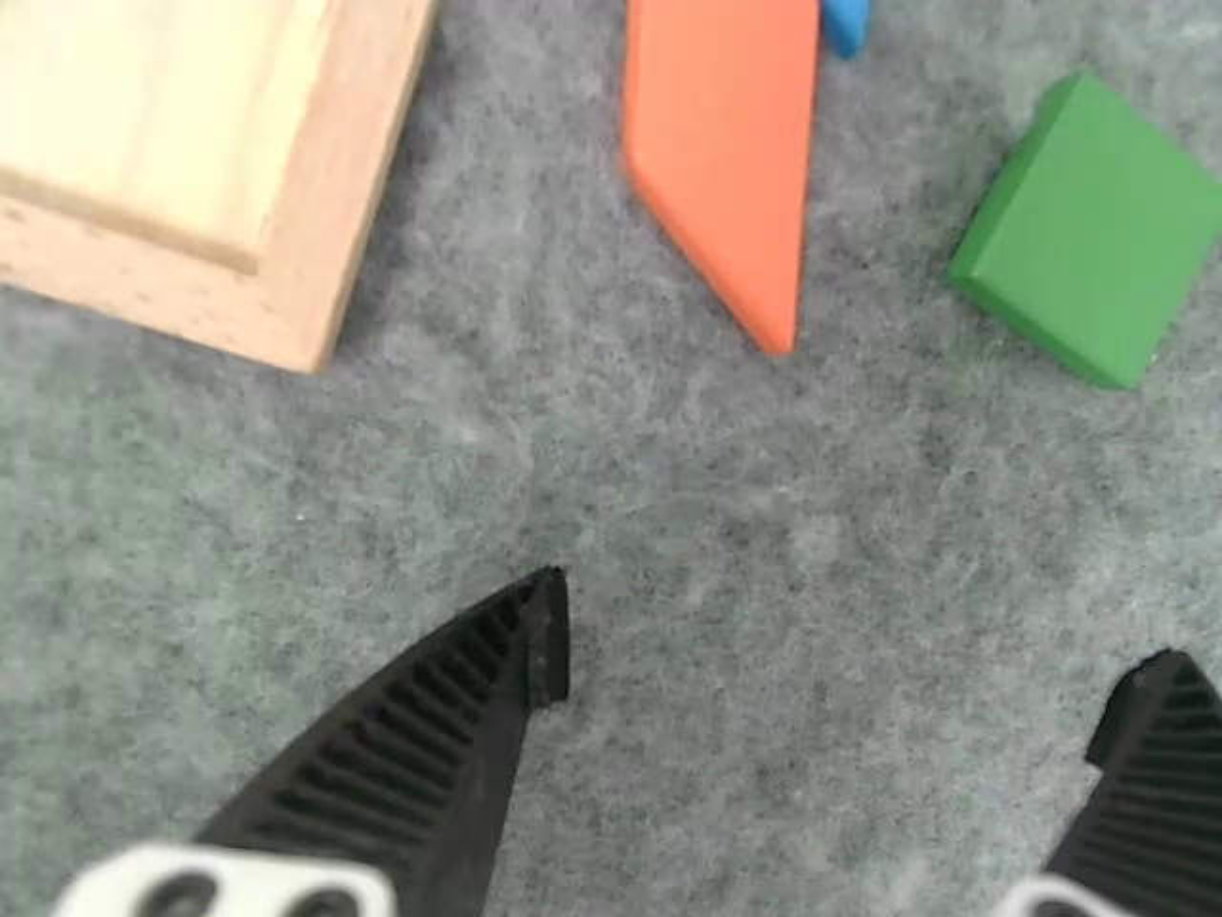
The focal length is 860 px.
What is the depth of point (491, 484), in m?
0.12
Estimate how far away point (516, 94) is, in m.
0.12
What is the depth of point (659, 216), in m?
0.12
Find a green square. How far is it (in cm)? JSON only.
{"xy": [1087, 220], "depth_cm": 13.1}
